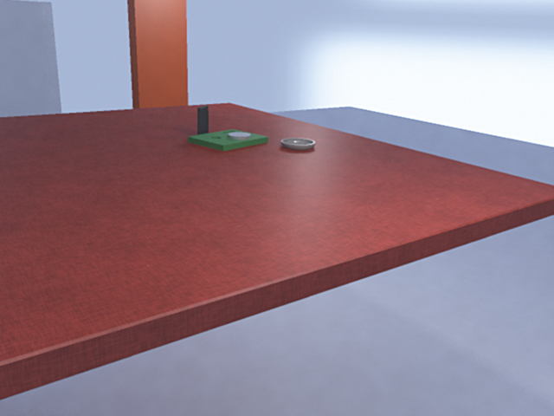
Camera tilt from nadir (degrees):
71°
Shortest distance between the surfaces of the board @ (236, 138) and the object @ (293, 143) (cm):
3 cm
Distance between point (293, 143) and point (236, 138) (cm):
11 cm
